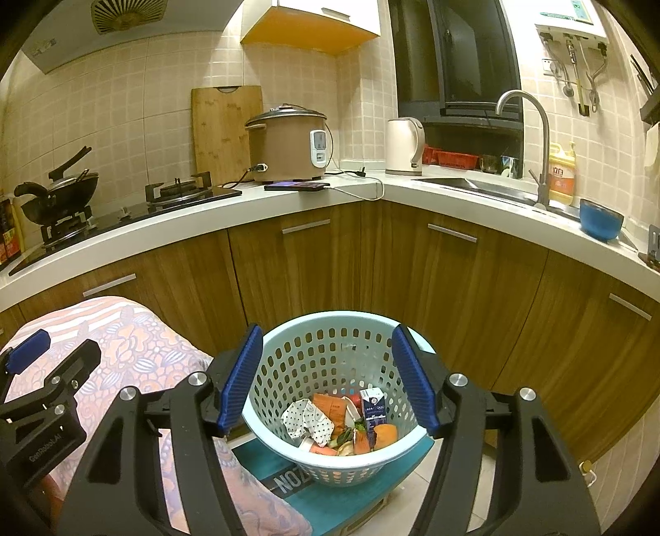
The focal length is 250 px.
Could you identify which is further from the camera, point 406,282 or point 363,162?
point 363,162

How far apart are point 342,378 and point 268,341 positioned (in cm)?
18.5

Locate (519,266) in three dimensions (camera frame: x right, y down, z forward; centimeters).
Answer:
(41.4, -0.6, 43.9)

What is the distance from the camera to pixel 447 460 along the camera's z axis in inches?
1.69

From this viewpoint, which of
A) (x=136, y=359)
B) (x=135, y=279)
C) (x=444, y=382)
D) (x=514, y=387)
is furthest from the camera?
(x=514, y=387)

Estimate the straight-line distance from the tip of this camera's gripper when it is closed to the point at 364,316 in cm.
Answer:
29.2

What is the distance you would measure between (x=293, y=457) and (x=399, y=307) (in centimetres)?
66.8

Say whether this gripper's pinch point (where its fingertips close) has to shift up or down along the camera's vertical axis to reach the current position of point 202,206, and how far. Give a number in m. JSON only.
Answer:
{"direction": "up", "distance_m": 0.174}

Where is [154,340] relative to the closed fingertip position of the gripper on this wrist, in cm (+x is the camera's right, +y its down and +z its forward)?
(-23.3, 5.9, 14.2)

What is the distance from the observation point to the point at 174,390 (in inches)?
2.50

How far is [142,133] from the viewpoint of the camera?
2.286ft

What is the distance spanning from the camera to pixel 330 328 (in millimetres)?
425

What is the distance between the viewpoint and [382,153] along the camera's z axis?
119.4 centimetres

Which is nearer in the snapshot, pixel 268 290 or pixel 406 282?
pixel 268 290

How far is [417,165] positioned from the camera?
0.91m

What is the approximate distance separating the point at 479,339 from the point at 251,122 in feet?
3.00

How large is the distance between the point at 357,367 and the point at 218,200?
0.48 metres

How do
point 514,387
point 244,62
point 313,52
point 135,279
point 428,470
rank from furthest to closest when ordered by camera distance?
point 313,52 > point 244,62 > point 428,470 > point 514,387 > point 135,279

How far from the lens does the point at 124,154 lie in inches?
26.86

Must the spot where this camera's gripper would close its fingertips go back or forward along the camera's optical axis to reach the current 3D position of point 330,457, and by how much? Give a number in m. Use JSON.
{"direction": "forward", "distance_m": 0.069}

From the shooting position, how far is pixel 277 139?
26.62 inches

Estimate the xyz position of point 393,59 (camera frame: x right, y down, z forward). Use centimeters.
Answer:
(35.3, -114.9, 101.4)

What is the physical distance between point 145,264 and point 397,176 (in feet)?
2.89

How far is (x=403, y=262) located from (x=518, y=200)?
0.46 m

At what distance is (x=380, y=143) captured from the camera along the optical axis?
1169mm

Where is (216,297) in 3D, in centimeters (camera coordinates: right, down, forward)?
(-26.7, 6.8, 55.9)
